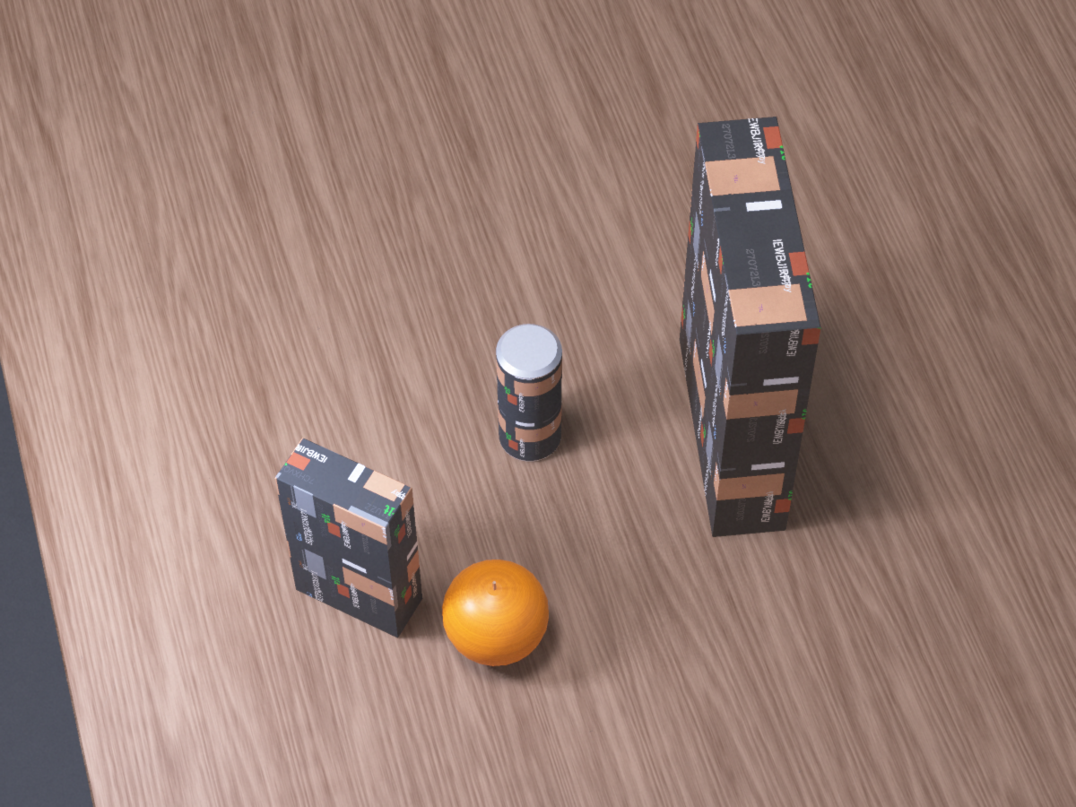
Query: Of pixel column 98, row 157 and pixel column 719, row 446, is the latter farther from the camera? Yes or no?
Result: no
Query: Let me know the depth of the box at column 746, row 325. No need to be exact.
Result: 1.7 meters
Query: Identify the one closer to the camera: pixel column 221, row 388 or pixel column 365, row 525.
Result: pixel column 365, row 525
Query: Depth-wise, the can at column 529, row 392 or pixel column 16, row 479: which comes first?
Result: the can at column 529, row 392
